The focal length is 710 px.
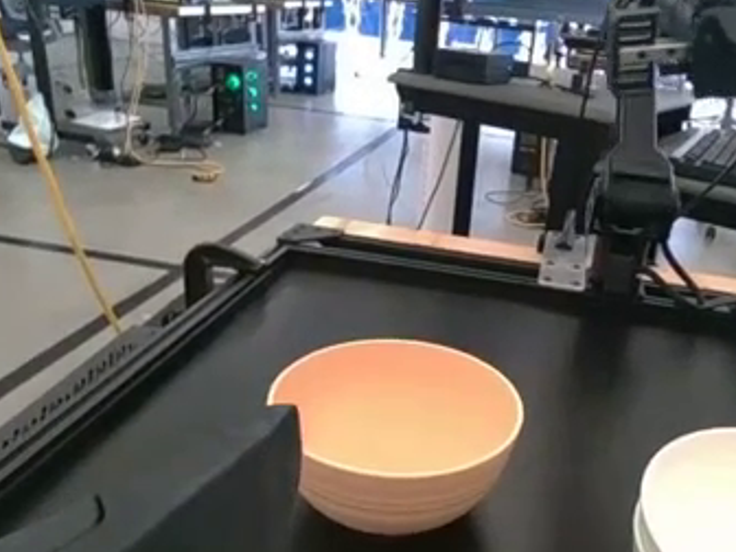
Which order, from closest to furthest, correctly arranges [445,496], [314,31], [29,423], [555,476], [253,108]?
[445,496] → [555,476] → [29,423] → [253,108] → [314,31]

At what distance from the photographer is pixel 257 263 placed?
0.754 meters

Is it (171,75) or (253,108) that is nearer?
(171,75)

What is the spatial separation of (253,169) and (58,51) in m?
1.186

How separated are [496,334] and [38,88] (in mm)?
3950

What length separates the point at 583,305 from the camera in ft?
2.415

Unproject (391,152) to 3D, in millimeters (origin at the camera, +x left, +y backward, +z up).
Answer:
(-166, -4666, 792)

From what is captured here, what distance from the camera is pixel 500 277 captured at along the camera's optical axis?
2.544 feet

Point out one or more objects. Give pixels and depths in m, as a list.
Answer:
- coral-pink bowl (393, 430): 0.474 m

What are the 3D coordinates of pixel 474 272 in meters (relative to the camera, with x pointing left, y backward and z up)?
(-0.120, -0.788, 0.003)

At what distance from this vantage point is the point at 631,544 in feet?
1.353

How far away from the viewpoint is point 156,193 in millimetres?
3650

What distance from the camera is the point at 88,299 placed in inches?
101.47

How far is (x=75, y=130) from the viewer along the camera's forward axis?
4.061m

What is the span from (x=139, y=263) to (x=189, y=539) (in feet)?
9.535

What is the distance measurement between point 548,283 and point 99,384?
44.6 centimetres

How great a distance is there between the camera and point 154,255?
2.957 metres

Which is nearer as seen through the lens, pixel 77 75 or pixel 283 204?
pixel 283 204
